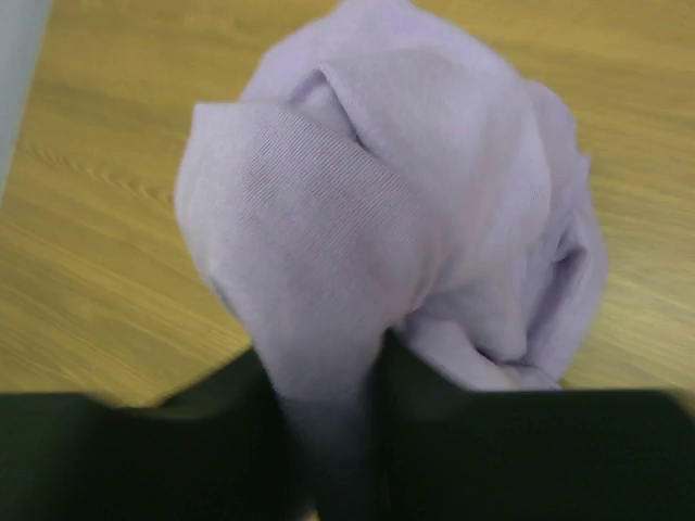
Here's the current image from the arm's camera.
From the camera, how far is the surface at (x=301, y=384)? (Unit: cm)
About 8.9 centimeters.
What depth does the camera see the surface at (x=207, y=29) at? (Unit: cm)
About 38.1 centimeters.
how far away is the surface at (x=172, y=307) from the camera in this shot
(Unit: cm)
About 39.3 centimeters.
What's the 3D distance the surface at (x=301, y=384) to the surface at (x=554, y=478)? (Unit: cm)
About 6.5 centimeters.
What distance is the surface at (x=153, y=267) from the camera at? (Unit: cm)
About 39.9 centimeters.
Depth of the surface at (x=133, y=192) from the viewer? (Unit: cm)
About 40.6 centimeters.
